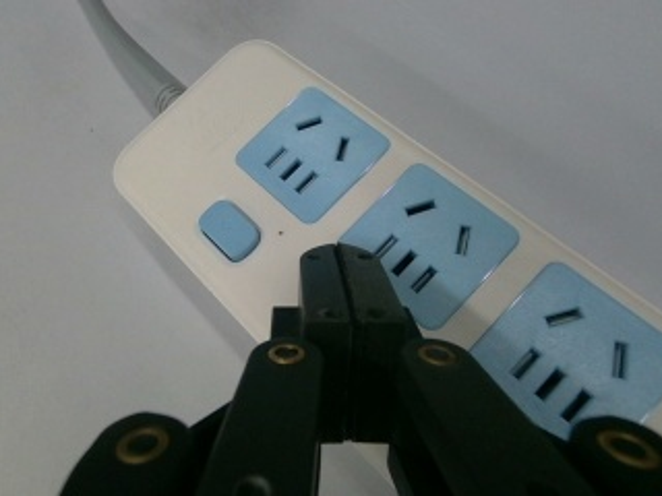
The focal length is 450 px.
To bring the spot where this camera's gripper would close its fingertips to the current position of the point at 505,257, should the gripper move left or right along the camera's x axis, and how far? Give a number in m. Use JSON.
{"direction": "right", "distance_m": 0.044}

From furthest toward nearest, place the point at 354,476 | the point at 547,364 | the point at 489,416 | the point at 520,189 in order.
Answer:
the point at 520,189
the point at 354,476
the point at 547,364
the point at 489,416

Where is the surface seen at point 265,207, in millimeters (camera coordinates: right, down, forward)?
(-19, -11, 126)

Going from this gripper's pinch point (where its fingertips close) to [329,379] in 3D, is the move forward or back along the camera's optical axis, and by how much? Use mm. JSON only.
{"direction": "back", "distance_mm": 37}

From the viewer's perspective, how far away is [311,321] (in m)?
0.075

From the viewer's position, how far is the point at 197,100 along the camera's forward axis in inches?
5.61

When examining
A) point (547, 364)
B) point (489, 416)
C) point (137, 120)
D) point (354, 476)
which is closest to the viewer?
point (489, 416)

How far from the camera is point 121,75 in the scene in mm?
188

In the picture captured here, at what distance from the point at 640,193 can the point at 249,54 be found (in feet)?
0.425

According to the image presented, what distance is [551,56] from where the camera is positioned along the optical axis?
0.539 ft

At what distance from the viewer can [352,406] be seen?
0.076m

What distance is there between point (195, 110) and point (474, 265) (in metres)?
0.096

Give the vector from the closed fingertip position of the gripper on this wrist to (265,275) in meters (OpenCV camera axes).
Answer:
(-0.016, 0.001, 0.007)

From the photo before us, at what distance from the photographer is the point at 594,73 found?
0.525ft

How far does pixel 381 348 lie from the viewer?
0.075m

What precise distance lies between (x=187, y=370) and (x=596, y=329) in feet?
0.373

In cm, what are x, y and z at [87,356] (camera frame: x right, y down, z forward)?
(-8.4, 3.8, 14.8)

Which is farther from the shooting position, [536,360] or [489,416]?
[536,360]

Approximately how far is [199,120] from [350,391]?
0.332 feet

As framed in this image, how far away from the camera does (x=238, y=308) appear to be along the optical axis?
0.118 meters

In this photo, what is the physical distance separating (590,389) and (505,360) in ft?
0.058

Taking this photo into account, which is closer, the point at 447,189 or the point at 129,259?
the point at 447,189

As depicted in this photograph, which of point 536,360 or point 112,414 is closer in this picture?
point 536,360

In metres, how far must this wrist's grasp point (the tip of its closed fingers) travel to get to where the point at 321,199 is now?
0.023

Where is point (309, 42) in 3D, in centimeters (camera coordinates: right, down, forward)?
(-0.9, -8.3, 18.1)

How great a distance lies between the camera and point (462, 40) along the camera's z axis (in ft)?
0.563

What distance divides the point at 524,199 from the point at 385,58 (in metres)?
0.074
